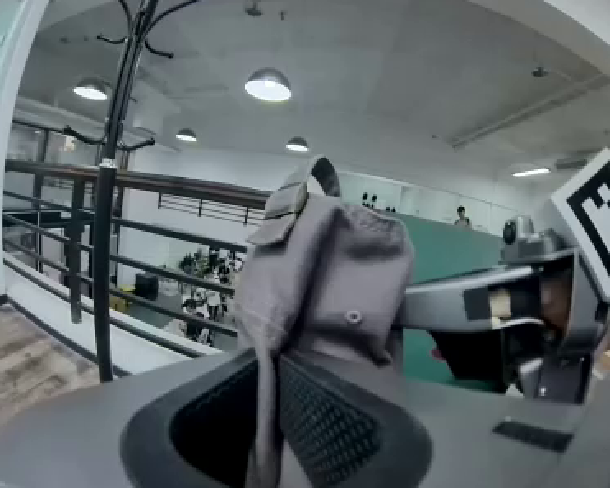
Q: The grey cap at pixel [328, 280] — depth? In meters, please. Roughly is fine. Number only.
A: 0.13
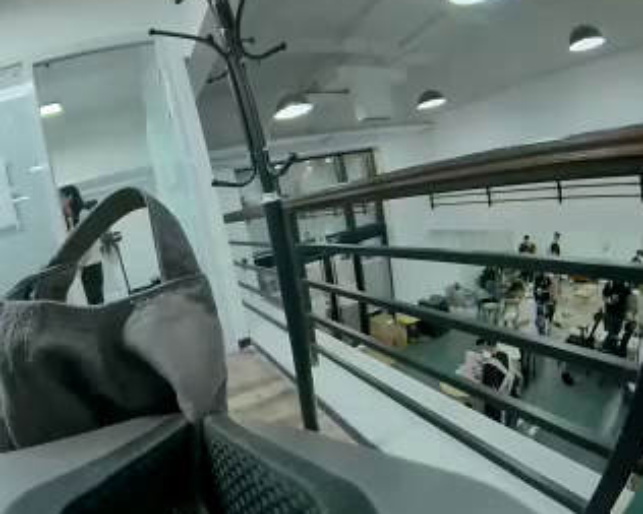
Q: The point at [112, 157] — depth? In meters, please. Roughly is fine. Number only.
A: 2.04
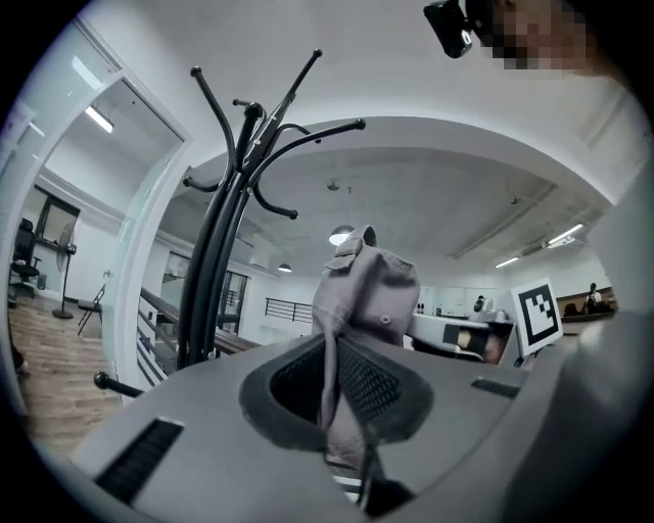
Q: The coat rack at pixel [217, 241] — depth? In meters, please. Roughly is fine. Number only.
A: 0.19
